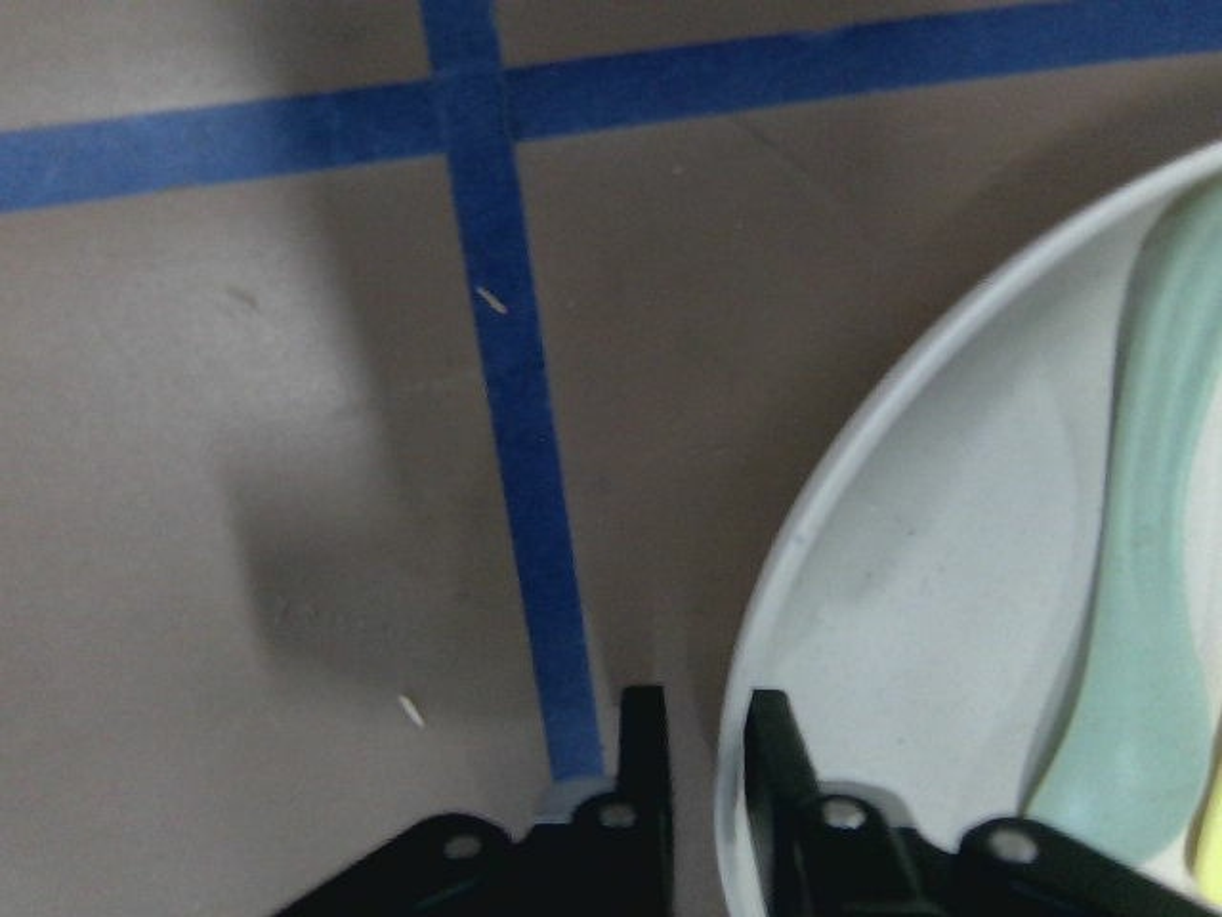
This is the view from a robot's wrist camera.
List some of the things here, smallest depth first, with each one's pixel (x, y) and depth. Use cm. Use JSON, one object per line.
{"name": "white plate", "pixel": [919, 608], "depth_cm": 15.5}
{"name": "mint green spoon", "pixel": [1129, 770], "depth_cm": 17.5}

